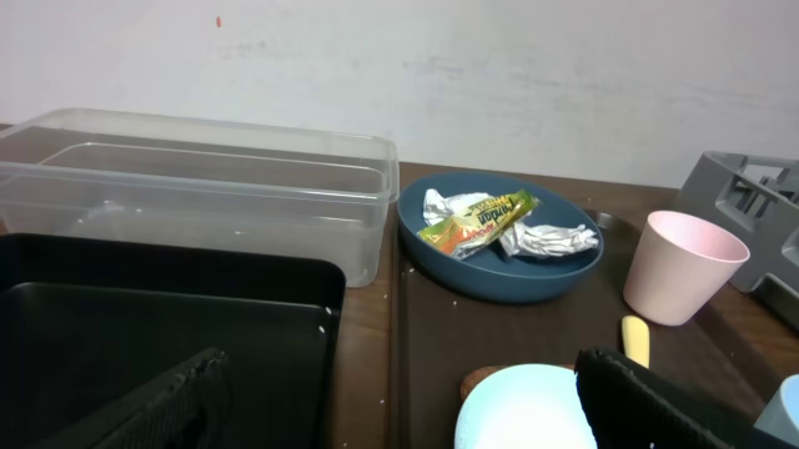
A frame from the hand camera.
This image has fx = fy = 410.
Which way to the blue plate near x=492, y=276 from the tool tip, left or right?
right
My fingers vs the cup near x=692, y=255: how far apart, left to right?
9.0 inches right
How far must the end effector move forward until its tips are level with the blue plate near x=492, y=276?
around 8.4 inches
